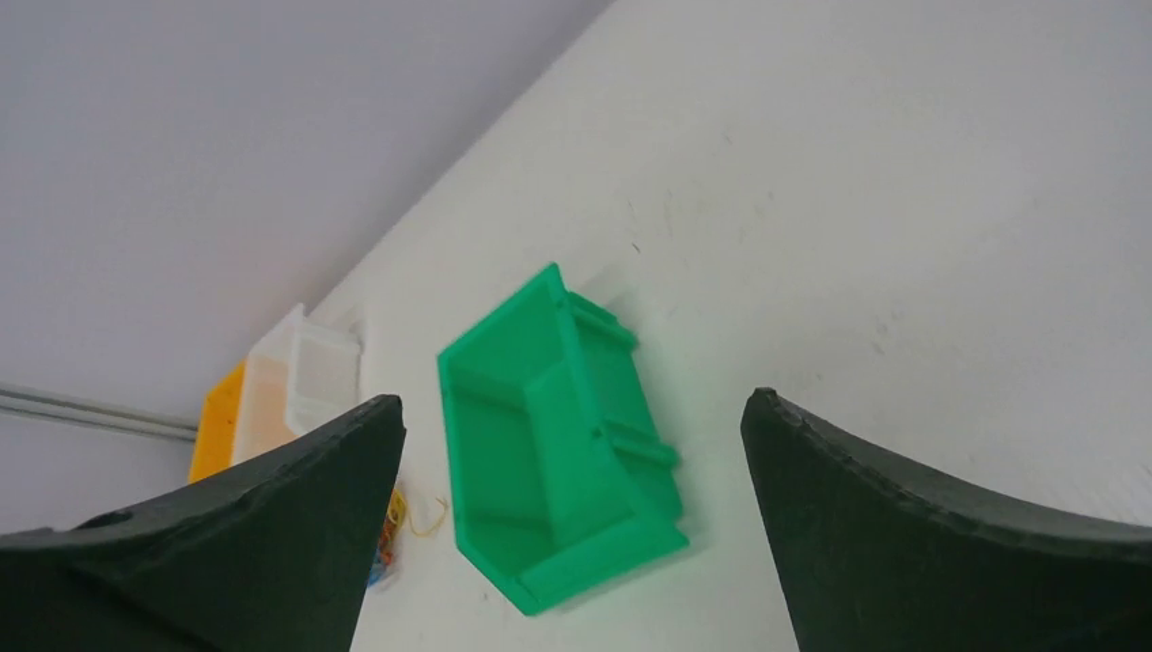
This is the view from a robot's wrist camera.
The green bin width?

About 13.1 cm.

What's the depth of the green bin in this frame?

About 40.3 cm.

